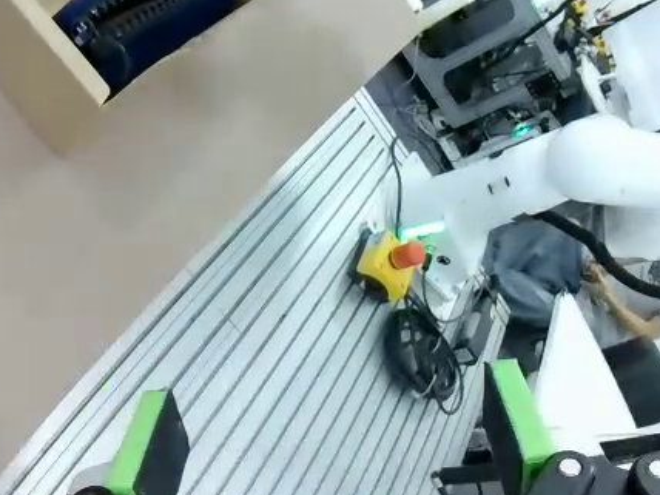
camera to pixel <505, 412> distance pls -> Approximately 4.7 in
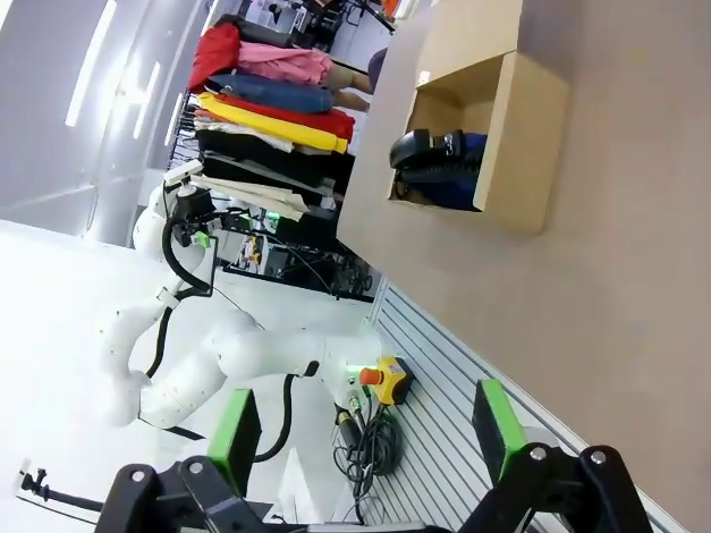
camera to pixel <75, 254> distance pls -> Approximately 59.7 in
